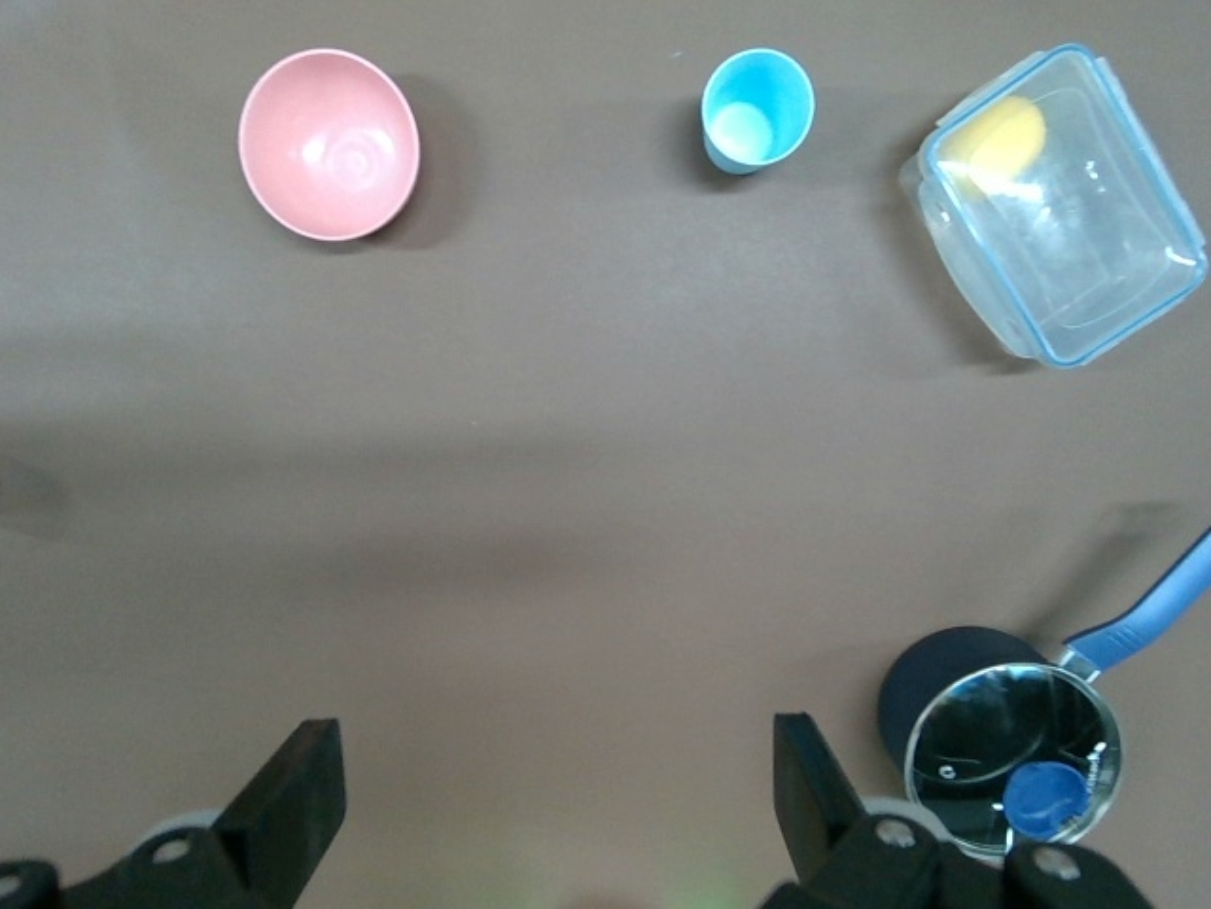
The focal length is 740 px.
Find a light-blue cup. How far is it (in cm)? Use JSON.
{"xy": [759, 99], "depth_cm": 56.1}
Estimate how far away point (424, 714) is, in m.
0.67
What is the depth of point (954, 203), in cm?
51.8
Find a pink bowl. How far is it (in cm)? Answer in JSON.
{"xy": [330, 142], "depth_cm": 57.9}
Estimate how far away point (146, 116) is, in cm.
58.8
